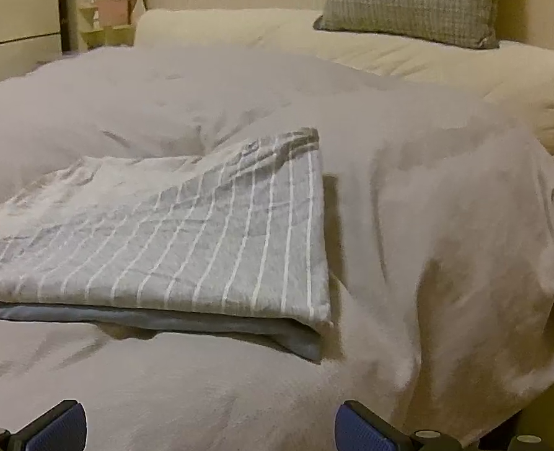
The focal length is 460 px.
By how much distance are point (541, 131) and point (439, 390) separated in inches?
20.75

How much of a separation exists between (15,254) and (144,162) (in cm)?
18.1

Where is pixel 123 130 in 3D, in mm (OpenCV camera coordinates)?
(-209, -137, 611)

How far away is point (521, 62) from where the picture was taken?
2.310 feet

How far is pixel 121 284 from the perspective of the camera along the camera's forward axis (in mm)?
293

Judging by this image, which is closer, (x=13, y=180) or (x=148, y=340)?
(x=148, y=340)

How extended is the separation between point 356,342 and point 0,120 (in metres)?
0.659

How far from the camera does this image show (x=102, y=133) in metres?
0.597

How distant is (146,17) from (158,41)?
18.2cm

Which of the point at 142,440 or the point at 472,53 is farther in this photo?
the point at 472,53

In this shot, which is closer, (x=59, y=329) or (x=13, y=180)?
(x=59, y=329)

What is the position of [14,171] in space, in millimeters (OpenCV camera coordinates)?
(-325, -80, 514)

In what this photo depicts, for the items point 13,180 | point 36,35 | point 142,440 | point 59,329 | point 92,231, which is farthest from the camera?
point 36,35

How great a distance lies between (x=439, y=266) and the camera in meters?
0.391

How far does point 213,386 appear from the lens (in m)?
0.253

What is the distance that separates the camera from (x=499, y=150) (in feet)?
1.822

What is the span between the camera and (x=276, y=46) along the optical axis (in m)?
1.021

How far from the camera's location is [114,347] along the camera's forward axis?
0.277 metres

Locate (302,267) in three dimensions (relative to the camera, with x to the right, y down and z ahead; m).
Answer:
(0.018, 0.029, 0.331)

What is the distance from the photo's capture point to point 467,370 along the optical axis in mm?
386

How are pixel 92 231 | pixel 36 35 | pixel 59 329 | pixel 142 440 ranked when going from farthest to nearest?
pixel 36 35 → pixel 92 231 → pixel 59 329 → pixel 142 440

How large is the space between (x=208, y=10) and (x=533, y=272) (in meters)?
1.144

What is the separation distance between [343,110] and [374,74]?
0.925 ft
